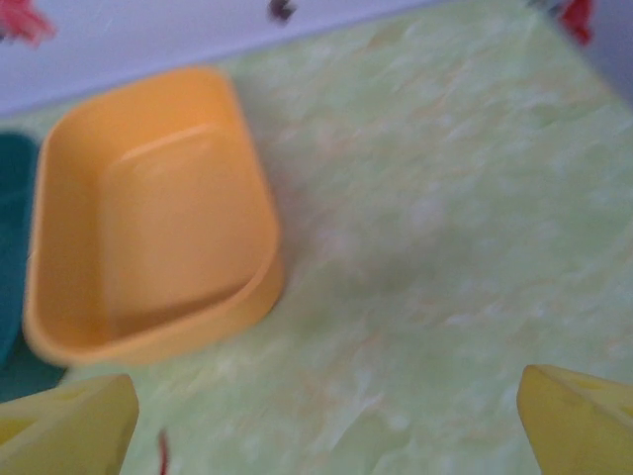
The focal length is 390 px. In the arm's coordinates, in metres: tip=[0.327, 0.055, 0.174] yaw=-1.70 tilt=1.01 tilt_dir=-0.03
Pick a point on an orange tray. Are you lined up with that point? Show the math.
Orange tray: pixel (148, 218)
Spot straight below the gripper: (370, 445)
Gap right in the picture ≈ -0.178 m
Gap up in the picture ≈ 0.181 m
Picture right, in the arm's axes = (cos(yaw), sin(yaw)) = (cos(-1.70), sin(-1.70)) = (-0.129, -0.992)
Picture up, in the arm's axes = (-sin(yaw), cos(yaw)) = (0.992, -0.129)
Move = gap right * picture right + gap up * picture up = -0.178 * (-0.129, -0.992) + 0.181 * (0.992, -0.129) = (0.203, 0.153) m
New position = tip + move = (0.327, 0.055) + (0.203, 0.153) = (0.530, 0.208) m
Length of the move = sqrt(0.203^2 + 0.153^2) = 0.254 m
Lined up (within 0.02 m)? 0.254 >= 0.02, so no
